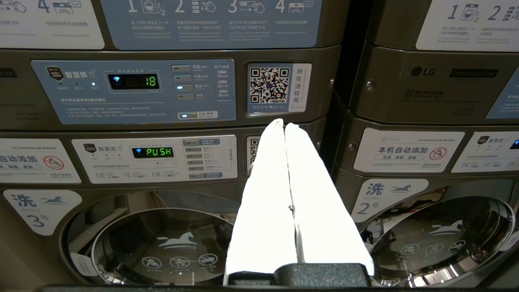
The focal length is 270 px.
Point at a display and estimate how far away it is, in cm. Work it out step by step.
Position in the image: (123, 81)
Edges: (109, 82), (158, 81)
Apparent size = √((158 − 109)² + (82 − 81)²) = 49 px
Physical size ≈ 6.8 cm
Depth = focal length × physical size / apparent size = 270 × 6.8 / 49 = 37.5 cm
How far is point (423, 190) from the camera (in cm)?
58.6
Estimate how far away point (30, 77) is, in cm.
37.4
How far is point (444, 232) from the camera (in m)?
0.722
